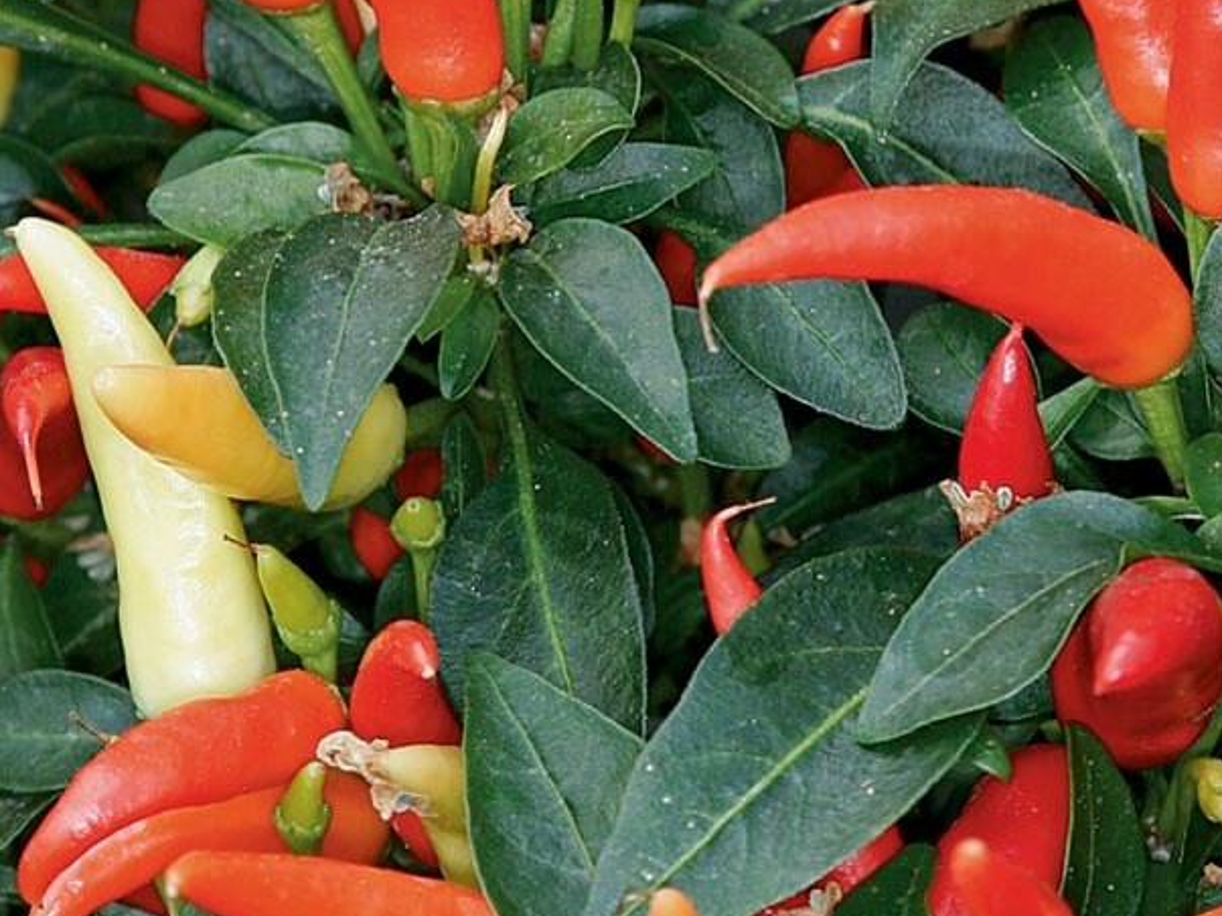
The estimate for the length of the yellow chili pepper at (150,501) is 4.5 centimetres.
